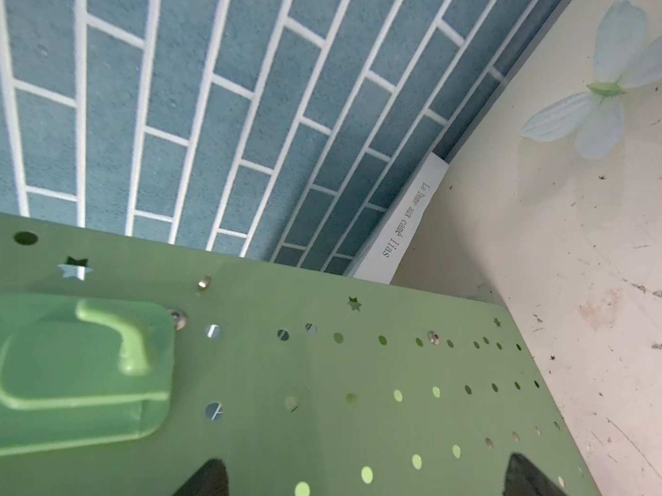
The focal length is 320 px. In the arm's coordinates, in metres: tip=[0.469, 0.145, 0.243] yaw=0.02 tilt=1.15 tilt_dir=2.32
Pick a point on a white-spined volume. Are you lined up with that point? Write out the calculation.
White-spined volume: at (407, 220)
Spot straight below the gripper: (635, 423)
Offset right in the picture ≈ -0.141 m
Offset up in the picture ≈ 0.183 m
Picture right, in the arm's axes = (cos(yaw), sin(yaw)) = (cos(0.02), sin(0.02)) = (1.000, 0.020)
Picture up, in the arm's axes = (-sin(yaw), cos(yaw)) = (-0.020, 1.000)
Move = offset right · picture right + offset up · picture up = -0.141 · (1.000, 0.020) + 0.183 · (-0.020, 1.000) = (-0.145, 0.180) m
New position = tip + move = (0.469, 0.145) + (-0.145, 0.180) = (0.324, 0.325) m
Distance to move = √((-0.145)² + 0.180²) = 0.231 m
Lined up (within 0.02 m)? 0.231 ≥ 0.02, so no
